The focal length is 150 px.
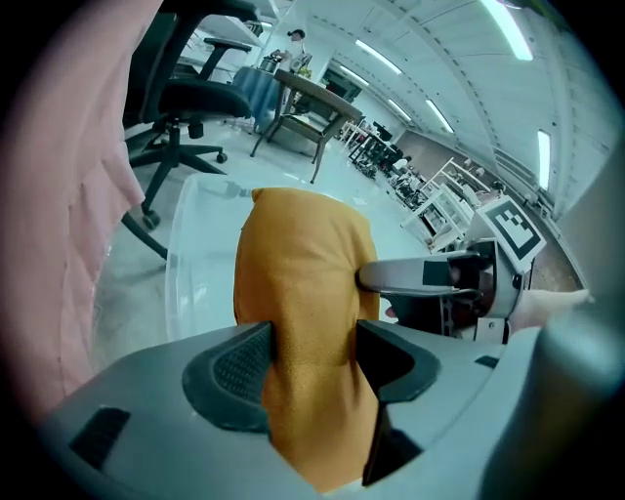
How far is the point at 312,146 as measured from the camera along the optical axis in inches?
58.48

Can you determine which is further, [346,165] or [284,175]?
[346,165]

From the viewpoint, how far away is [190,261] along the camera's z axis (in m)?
0.409

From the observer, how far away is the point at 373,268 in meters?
0.109

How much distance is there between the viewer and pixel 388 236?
1402 mm

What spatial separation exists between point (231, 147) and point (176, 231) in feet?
3.865

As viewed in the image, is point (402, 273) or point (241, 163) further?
point (241, 163)

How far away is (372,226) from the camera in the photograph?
1340 mm

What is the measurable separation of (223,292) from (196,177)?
1.119 feet

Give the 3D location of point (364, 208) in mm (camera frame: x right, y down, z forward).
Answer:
(549, -432, 1498)

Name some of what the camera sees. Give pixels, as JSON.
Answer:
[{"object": "pillow", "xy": [303, 273]}, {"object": "wooden table", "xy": [313, 99]}]

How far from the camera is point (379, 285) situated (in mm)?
105

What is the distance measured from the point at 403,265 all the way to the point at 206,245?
58.7cm

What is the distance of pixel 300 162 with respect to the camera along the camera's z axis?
1.379 meters

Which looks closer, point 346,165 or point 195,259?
point 195,259

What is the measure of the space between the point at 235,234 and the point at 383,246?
3.715ft

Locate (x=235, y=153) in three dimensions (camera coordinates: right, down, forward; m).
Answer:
(-0.587, -0.721, 0.925)

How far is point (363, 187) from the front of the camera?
2047 millimetres
